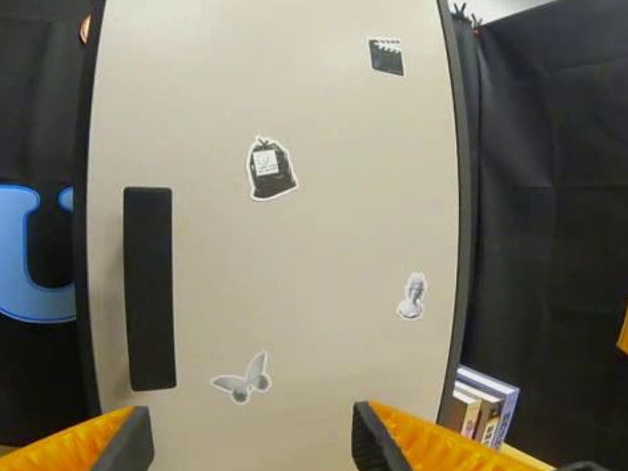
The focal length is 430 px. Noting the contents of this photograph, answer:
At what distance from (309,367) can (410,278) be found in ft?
0.47

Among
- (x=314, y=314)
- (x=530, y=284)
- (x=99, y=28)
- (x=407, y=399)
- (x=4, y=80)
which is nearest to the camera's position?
(x=99, y=28)

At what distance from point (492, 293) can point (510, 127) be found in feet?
1.92

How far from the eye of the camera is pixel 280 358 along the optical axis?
1.209ft

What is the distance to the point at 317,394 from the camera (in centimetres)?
39.1

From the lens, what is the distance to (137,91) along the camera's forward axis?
29.3cm

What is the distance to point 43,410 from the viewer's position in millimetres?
695

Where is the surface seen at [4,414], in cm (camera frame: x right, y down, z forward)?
(-63.5, 45.8, 65.7)

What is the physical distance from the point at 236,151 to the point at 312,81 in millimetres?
106

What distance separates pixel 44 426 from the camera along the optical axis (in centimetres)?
69.6

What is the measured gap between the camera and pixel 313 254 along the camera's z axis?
1.233ft

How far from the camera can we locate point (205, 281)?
0.33 m

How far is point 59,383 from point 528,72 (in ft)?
5.13

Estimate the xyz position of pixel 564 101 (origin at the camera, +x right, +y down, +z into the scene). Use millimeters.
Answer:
(752, -418, 1037)

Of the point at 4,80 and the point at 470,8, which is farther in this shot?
the point at 470,8

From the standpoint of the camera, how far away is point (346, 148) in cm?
38.5

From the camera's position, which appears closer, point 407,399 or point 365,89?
point 365,89

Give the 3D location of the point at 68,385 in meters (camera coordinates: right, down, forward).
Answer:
(-0.486, 0.362, 0.718)

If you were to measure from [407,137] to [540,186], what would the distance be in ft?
3.00

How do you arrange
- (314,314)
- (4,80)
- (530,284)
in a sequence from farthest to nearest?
(530,284) → (4,80) → (314,314)

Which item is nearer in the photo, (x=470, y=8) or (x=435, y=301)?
(x=435, y=301)

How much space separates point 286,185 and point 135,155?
13.0 centimetres

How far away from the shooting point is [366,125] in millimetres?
393
